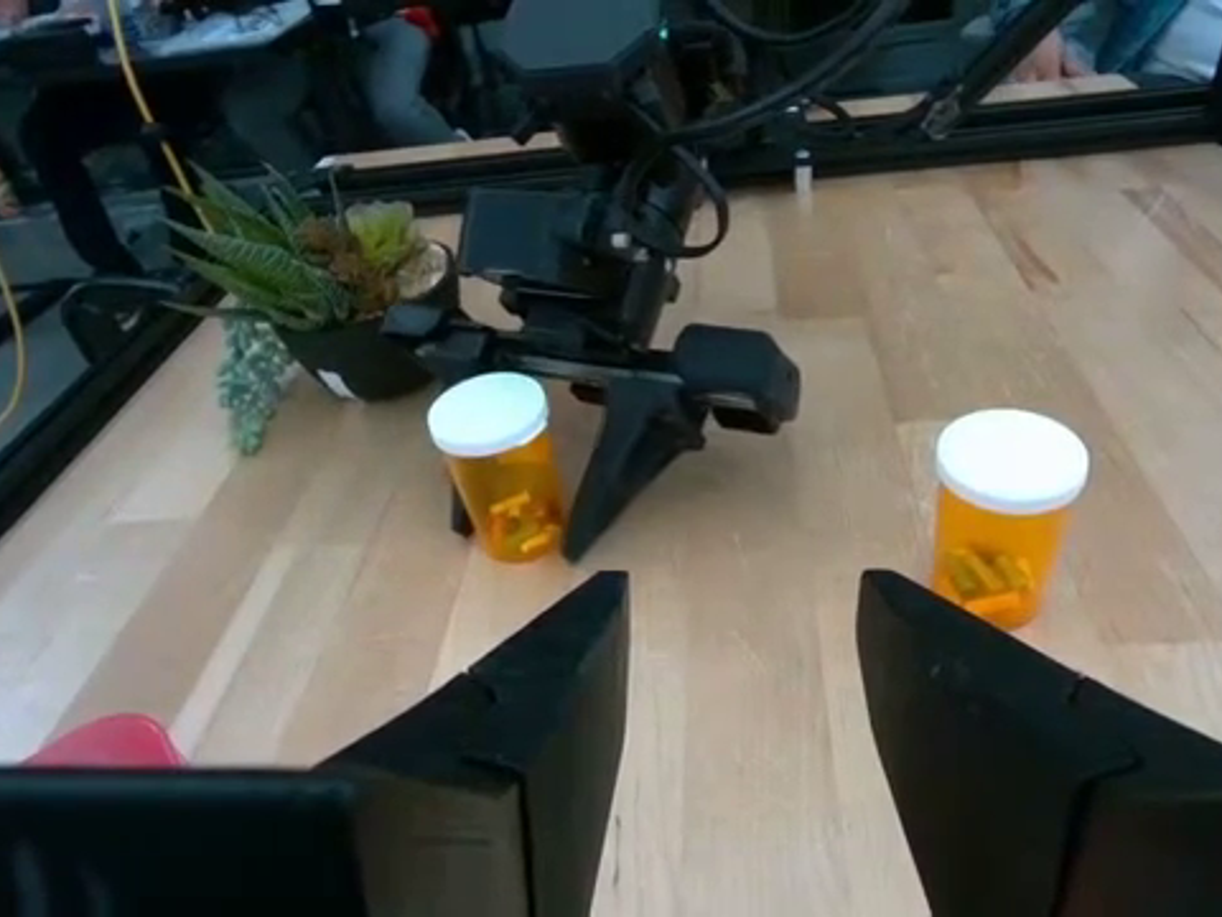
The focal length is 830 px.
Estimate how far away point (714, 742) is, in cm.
26.5
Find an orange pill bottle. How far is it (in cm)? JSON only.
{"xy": [1014, 459], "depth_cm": 25.5}
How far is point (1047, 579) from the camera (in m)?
0.28
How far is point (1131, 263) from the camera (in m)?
0.47
